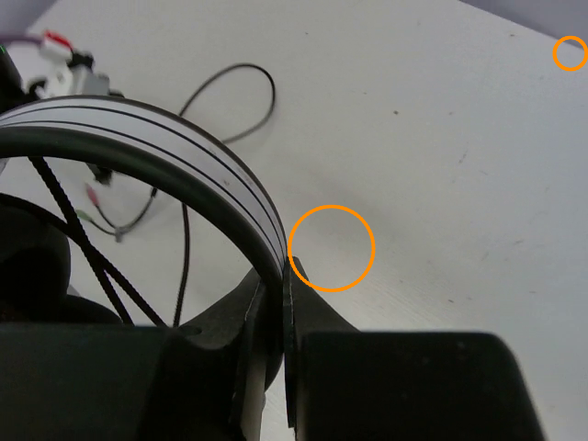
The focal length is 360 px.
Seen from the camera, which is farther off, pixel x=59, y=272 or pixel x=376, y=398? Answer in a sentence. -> My answer is pixel x=59, y=272.
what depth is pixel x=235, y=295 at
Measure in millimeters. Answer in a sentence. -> Its depth is about 100mm.
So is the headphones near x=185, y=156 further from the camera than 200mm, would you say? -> no
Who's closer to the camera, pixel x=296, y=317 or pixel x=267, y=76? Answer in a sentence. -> It looks like pixel x=296, y=317 is nearer.
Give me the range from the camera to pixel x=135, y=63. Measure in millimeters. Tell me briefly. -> 631mm.
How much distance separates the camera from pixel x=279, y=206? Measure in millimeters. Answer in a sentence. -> It's 500mm away.
